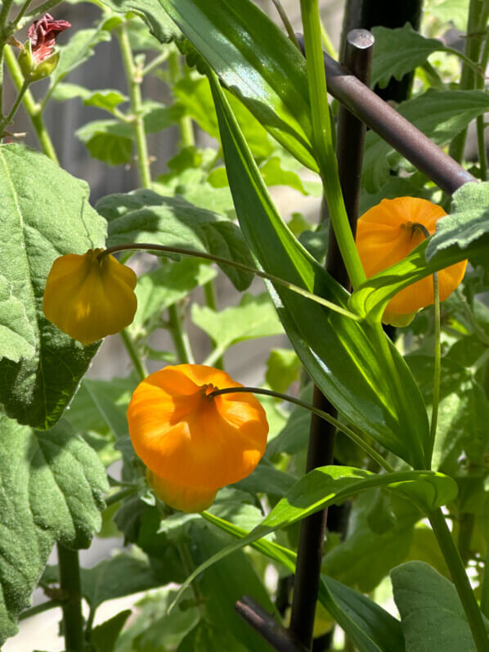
please estimate depth for the yellow-orange flower near (195, 433)
Use inches. Leave out the unit.
Answer:
10.4
please estimate depth for the green plant stem near (231, 264)
Use inches. Leave out the unit.
Answer:
9.5
please estimate depth for the vertical garden stake near (334, 265)
Use inches. Leave out the unit.
Answer:
10.7
